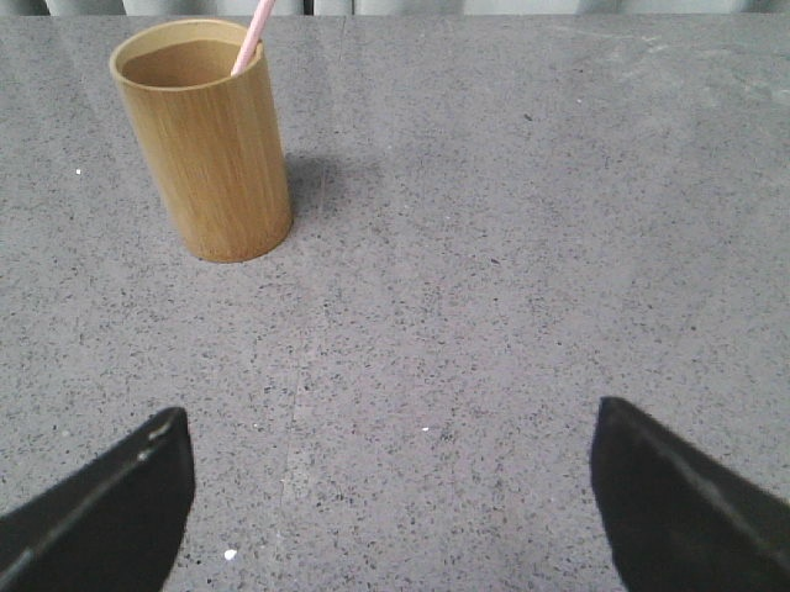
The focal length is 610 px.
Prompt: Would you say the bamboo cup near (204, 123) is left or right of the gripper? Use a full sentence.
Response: Horizontally, the bamboo cup near (204, 123) is offset from the gripper to the left.

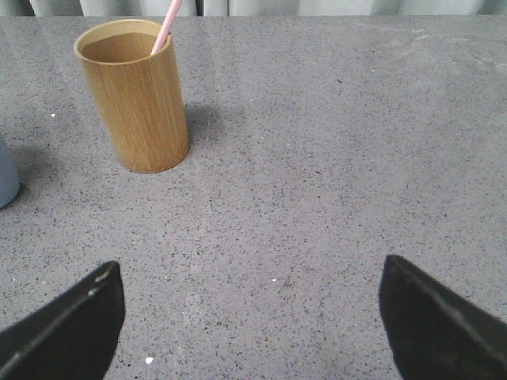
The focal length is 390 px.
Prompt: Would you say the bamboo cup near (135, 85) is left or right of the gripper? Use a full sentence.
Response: Horizontally, the bamboo cup near (135, 85) is offset from the gripper to the left.

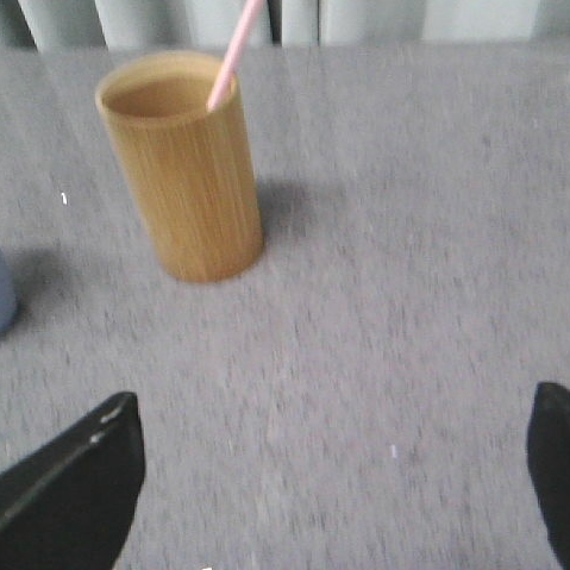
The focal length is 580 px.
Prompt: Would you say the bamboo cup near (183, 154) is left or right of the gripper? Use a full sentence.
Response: Horizontally, the bamboo cup near (183, 154) is offset from the gripper to the left.

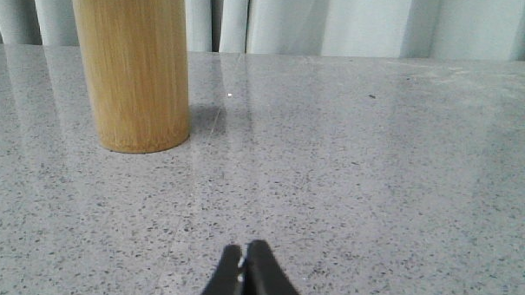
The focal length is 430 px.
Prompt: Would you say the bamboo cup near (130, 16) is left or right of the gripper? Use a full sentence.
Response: Horizontally, the bamboo cup near (130, 16) is offset from the gripper to the left.

